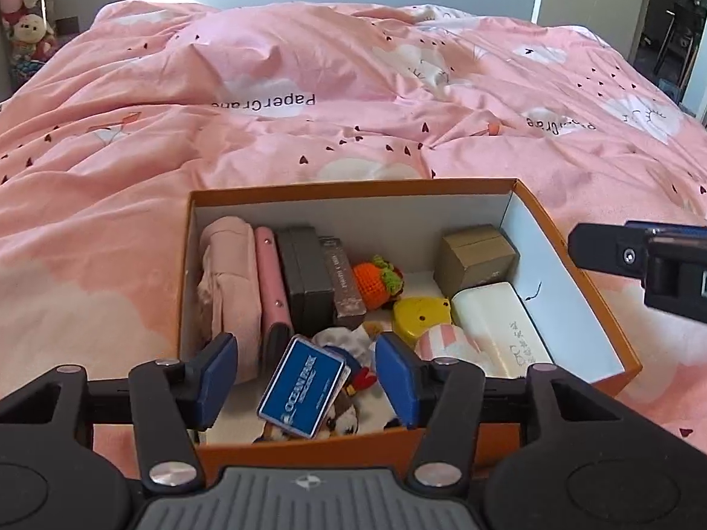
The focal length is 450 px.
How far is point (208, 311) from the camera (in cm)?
31.6
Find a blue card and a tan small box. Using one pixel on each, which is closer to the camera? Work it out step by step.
Blue card: at (303, 386), depth ~ 27.6 cm
Tan small box: at (478, 255), depth ~ 39.2 cm
Comparison: 27.6 < 39.2
Closer: blue card
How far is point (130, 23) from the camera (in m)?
0.948
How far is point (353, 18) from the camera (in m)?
0.840
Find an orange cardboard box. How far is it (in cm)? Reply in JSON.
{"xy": [577, 282], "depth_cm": 30.8}
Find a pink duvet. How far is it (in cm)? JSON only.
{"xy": [306, 122], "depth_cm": 63.3}
